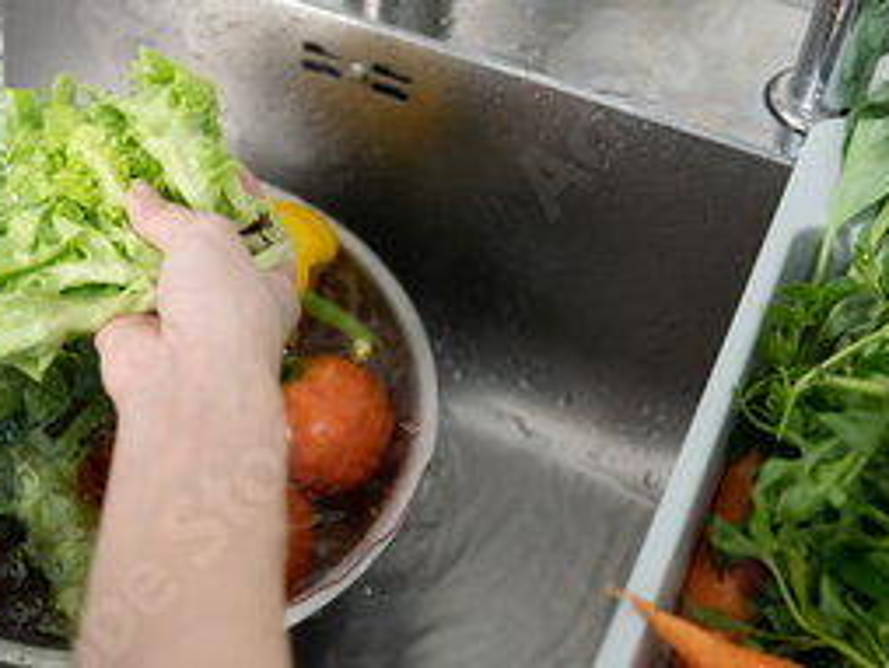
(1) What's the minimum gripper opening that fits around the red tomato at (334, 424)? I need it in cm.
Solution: 7.0 centimetres
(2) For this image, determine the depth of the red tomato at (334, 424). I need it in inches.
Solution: 34.6 inches
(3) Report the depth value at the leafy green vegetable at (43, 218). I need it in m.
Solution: 0.784 metres
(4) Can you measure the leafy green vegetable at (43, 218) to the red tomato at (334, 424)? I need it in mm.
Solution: 196 millimetres
